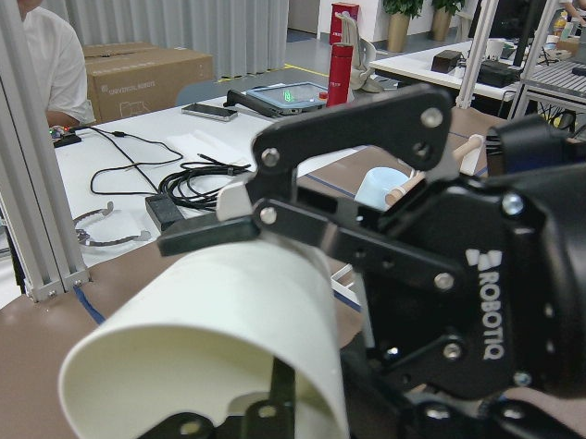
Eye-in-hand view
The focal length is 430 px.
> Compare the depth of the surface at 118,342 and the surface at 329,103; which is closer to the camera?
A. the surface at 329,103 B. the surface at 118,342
B.
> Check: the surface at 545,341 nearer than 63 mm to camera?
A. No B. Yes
A.
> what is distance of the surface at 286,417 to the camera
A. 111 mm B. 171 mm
A.
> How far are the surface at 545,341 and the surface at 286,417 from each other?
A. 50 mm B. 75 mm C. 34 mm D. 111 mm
B.
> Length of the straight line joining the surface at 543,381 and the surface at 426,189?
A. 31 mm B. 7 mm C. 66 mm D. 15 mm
C.
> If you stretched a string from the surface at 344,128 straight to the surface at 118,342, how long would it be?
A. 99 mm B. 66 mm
A.
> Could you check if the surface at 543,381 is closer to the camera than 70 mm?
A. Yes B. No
B.
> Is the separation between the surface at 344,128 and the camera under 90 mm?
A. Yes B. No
B.
